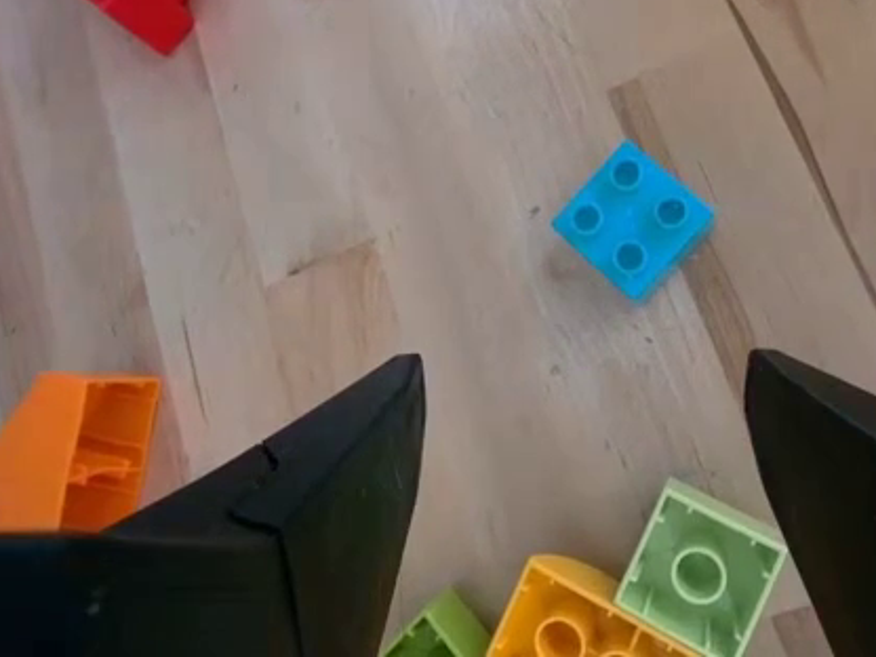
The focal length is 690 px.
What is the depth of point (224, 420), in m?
0.23
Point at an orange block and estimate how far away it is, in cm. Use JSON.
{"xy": [588, 613], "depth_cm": 17.5}
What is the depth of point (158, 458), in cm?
23.7
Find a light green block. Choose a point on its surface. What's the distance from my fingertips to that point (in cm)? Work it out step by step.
Where the fingertips would meet: at (599, 392), depth: about 10.9 cm
Light green block: at (700, 571), depth: about 16.8 cm
Forward = object depth - fingertip depth = 16.8 - 10.9 = 5.9 cm
Right of the fingertips: about 3.1 cm
Down from the fingertips: about 5.4 cm
Distance = sqrt(forward^2 + right^2 + down^2) = sqrt(5.9^2 + 3.1^2 + 5.4^2) = 8.6 cm
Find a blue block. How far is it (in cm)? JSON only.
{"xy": [632, 215], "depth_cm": 18.4}
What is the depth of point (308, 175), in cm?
23.7
